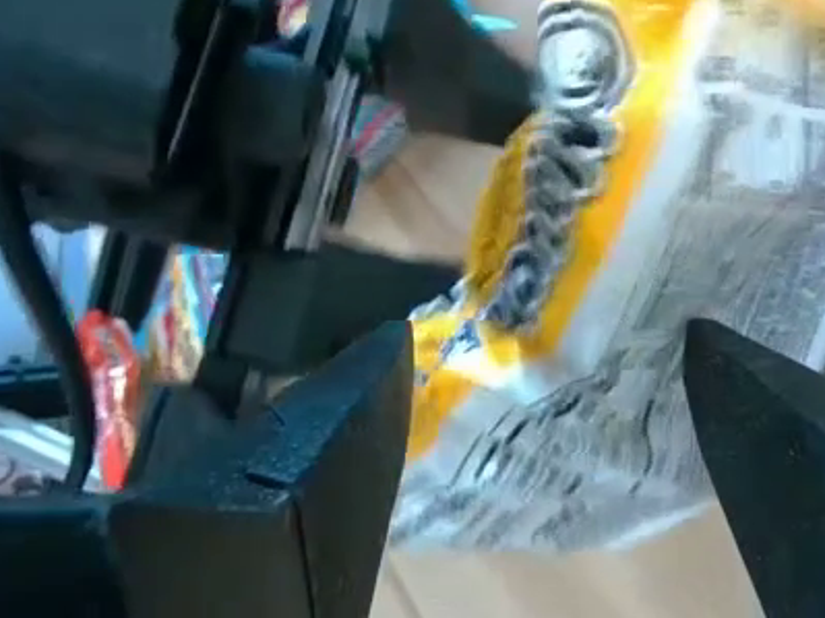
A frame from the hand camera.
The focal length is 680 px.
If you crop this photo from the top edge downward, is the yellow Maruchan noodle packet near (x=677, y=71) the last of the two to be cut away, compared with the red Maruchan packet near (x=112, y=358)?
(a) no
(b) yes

(a) no

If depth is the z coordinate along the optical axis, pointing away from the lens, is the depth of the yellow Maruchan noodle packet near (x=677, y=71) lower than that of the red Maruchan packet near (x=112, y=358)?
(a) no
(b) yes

(b) yes

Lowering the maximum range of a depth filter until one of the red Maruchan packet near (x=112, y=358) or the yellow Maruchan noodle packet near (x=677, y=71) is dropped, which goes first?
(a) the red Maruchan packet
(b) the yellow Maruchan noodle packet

(a) the red Maruchan packet

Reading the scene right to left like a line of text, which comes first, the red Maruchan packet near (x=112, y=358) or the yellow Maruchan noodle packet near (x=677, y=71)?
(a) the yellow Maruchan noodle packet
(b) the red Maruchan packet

(a) the yellow Maruchan noodle packet

